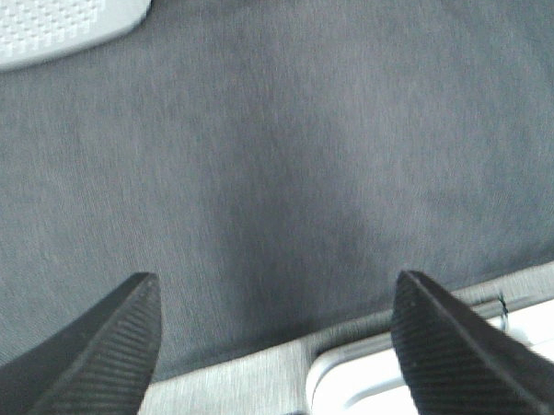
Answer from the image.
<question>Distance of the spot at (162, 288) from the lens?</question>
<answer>355 millimeters</answer>
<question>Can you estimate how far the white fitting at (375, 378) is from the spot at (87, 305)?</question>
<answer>219 millimeters</answer>
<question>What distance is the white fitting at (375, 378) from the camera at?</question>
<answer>331 millimeters</answer>
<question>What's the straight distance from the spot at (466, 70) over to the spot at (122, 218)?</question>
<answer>312 millimeters</answer>
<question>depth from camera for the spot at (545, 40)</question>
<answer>392 millimeters</answer>
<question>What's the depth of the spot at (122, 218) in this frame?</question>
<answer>362 millimeters</answer>
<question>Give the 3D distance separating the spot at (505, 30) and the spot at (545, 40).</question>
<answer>35 millimeters</answer>
